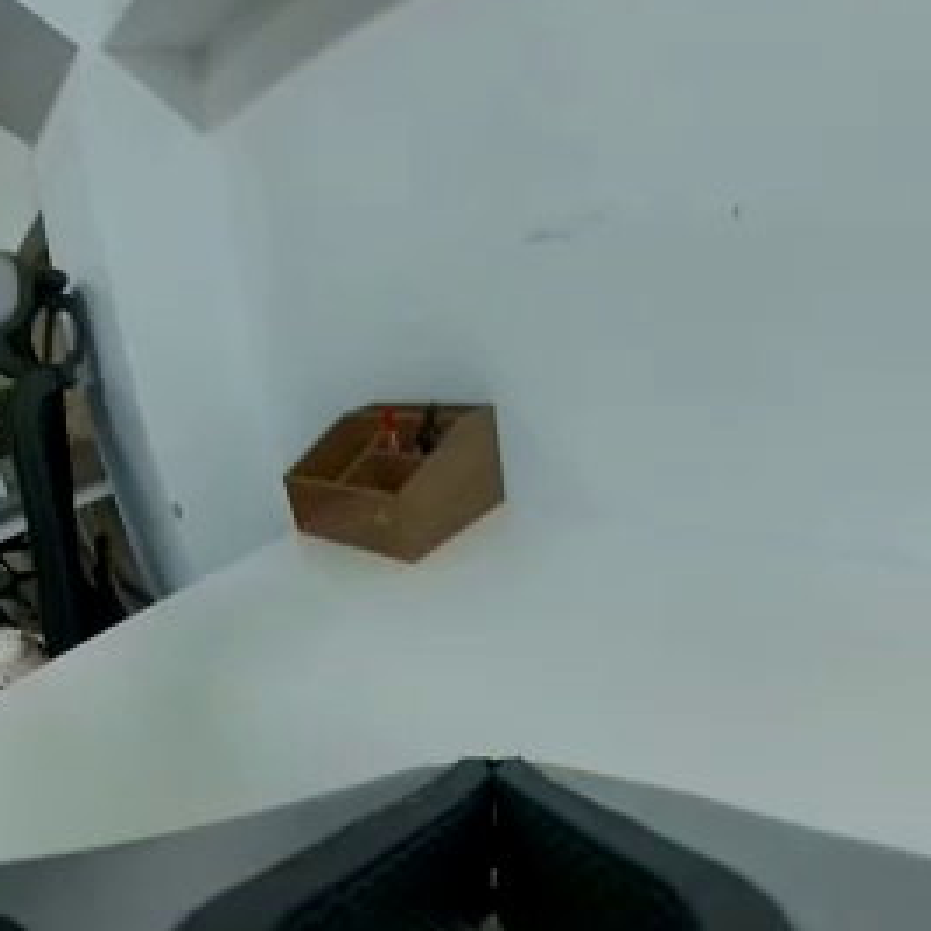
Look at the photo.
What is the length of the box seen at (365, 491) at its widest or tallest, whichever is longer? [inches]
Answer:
9.3 inches.
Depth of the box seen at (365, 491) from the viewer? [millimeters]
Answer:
501 millimeters.
